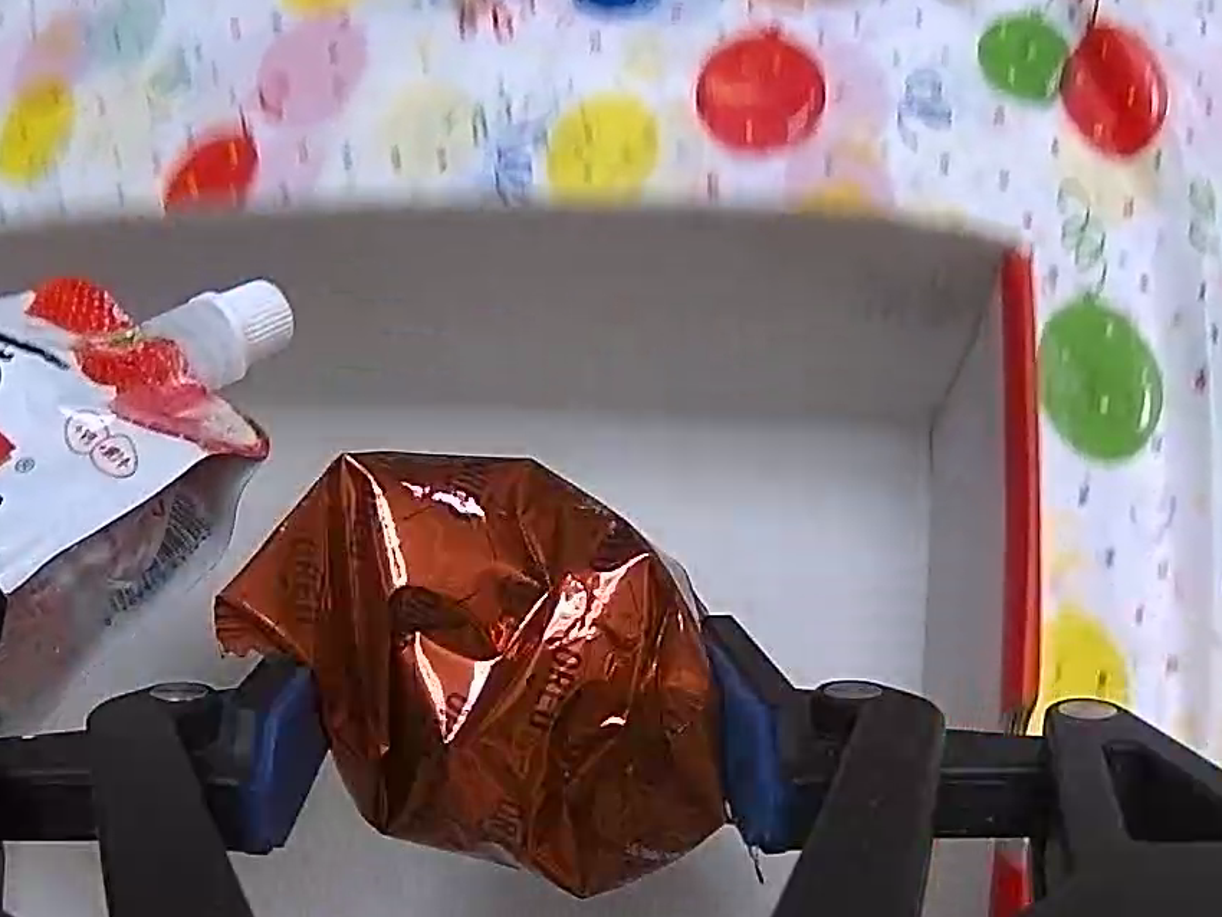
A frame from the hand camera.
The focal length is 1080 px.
The real width of the crinkled copper foil snack bag is roughly 67 millimeters.
Seen from the camera, the small white snack pack at <35, 433> lies at a depth of 162 millimeters.
From the lens, the crinkled copper foil snack bag is about 126 millimeters away.
The z-distance from the camera to the box at <801, 401> is 287 millimeters.
